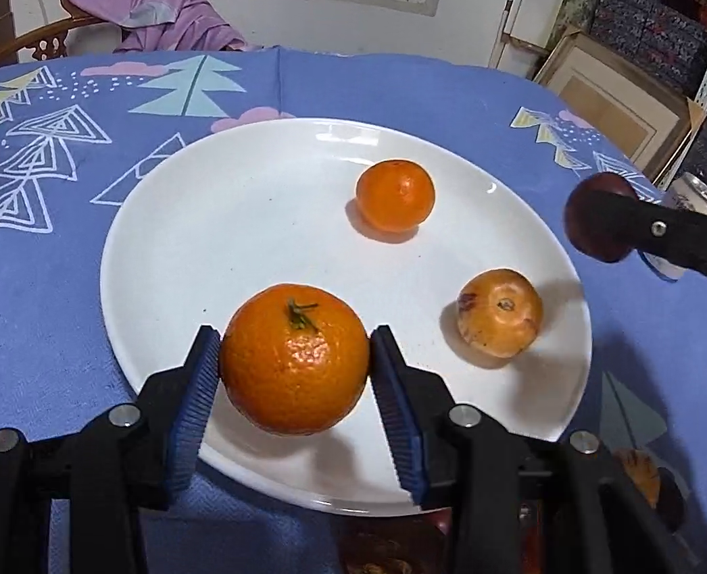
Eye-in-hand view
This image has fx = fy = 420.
Q: Measure how far the large mandarin @ <295, 360> and the white plate @ <191, 221> are from each other. Measure in centimetres. Number only.
A: 14.7
Q: How far away does the white plate @ <191, 221> sit from the point where this was shot in centimetres? Number only.
A: 21.8
Q: How far from the small mandarin @ <394, 195> is the blemished mandarin @ <500, 319> in centimetres? Number only.
A: 9.2
Q: depth of the blemished mandarin @ <500, 319>
Measure in centimetres. Number only.
A: 18.7
Q: What distance is the small mandarin @ <394, 195> from the camera at in centimetres? Number only.
A: 23.1
Q: I need to know: is the spot at <370, 487> nearer the camera than the large mandarin @ <295, 360> is?
A: no
Q: How far into the scene is the spot at <318, 414>, counting from the camera in centimetres? Number only.
A: 10.7
Q: Please determine how far apart the spot at <3, 295> and the spot at <149, 233> are. Measure in centimetres. Number only.
A: 9.5
